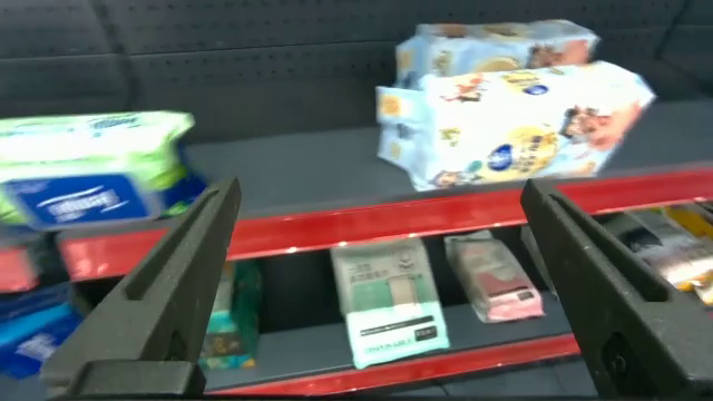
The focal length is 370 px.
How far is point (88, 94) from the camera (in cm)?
54.3
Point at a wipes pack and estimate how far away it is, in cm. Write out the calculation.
Position in the image: (390, 304)
Edge pixels: (341, 310), (434, 287)
Span in the image = sqrt((434 - 341)^2 + (310 - 287)^2) = 96 px
Physical span ≈ 17.4 cm
Distance = focal length * physical span / span in the image = 370 * 17.4 / 96 = 67.1 cm
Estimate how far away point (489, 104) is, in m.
0.31
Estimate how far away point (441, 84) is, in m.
0.34
